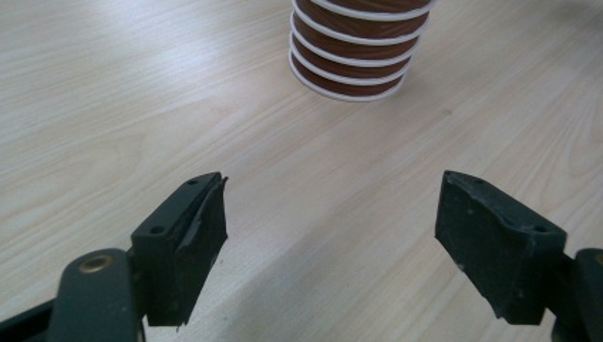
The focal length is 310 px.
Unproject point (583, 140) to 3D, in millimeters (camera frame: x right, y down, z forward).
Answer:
(189, -21, 206)

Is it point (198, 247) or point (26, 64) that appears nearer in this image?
point (198, 247)

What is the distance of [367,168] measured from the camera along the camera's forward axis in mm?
180

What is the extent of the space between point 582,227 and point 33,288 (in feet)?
0.889

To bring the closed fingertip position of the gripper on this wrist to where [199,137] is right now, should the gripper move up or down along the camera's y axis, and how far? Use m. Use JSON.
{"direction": "up", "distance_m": 0.028}

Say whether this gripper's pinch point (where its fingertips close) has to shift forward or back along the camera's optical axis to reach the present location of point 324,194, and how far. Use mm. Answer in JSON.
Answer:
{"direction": "forward", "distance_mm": 54}

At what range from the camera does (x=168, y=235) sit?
0.065 meters

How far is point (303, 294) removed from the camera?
13.8 centimetres

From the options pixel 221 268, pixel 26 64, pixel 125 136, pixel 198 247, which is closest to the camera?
pixel 198 247

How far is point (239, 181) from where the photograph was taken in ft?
0.552

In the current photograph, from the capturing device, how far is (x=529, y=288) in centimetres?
6.7

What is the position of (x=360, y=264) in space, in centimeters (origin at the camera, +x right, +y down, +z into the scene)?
(2.8, 4.4, 14.7)

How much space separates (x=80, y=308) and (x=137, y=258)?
0.59 inches

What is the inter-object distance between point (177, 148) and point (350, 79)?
0.114m

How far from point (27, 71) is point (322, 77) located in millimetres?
196

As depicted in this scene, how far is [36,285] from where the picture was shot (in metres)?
0.132

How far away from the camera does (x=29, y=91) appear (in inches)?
7.62

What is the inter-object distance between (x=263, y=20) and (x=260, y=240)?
7.63 inches

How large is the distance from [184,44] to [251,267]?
0.179m

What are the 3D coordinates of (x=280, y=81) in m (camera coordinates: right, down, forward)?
(-0.015, -0.063, 0.217)

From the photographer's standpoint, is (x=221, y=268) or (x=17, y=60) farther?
(x=17, y=60)

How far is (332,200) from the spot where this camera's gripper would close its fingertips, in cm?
5.4

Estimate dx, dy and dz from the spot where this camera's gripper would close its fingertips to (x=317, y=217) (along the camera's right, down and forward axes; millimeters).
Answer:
(-1, 16, 46)

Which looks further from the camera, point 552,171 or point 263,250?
point 552,171

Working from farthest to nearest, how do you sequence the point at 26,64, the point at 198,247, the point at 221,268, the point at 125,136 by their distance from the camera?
the point at 26,64 > the point at 125,136 > the point at 221,268 > the point at 198,247

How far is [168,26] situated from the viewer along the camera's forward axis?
245 millimetres

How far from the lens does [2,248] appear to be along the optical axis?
0.139m
